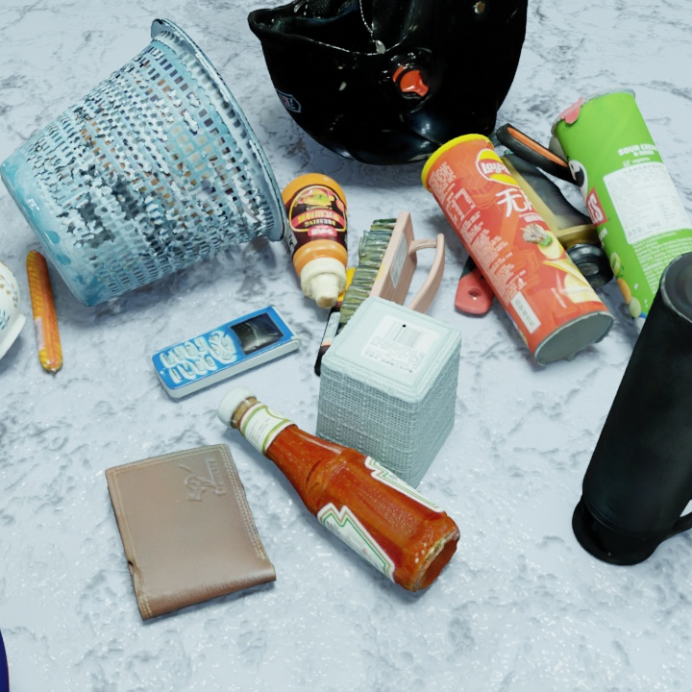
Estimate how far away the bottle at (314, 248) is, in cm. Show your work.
Opposite edges: (313, 172), (322, 308)
Real size parallel to the image plane ≈ 12.5 cm
Size in pixels = √((322 − 313)² + (308 − 172)²) = 136 px
Focal length ≈ 880 px
Depth = focal length × real size / size in pixels = 880 × 12.5 / 136 = 80.9 cm
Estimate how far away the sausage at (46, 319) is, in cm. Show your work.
Opposite edges: (35, 250), (53, 373)
Real size parallel to the image plane ≈ 11.6 cm
Size in pixels = √((53 − 35)² + (373 − 250)²) = 124 px
Depth = focal length × real size / size in pixels = 880 × 11.6 / 124 = 82.3 cm
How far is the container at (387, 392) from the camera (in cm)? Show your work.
Opposite edges: (430, 316), (358, 451)
Real size parallel to the image plane ≈ 11.6 cm
Size in pixels = √((430 − 358)² + (451 − 316)²) = 153 px
Depth = focal length × real size / size in pixels = 880 × 11.6 / 153 = 66.7 cm
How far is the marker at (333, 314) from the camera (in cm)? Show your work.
Opposite edges: (350, 267), (317, 374)
Real size parallel to the image plane ≈ 10.0 cm
Size in pixels = √((350 − 317)² + (374 − 267)²) = 112 px
Depth = focal length × real size / size in pixels = 880 × 10.0 / 112 = 78.6 cm
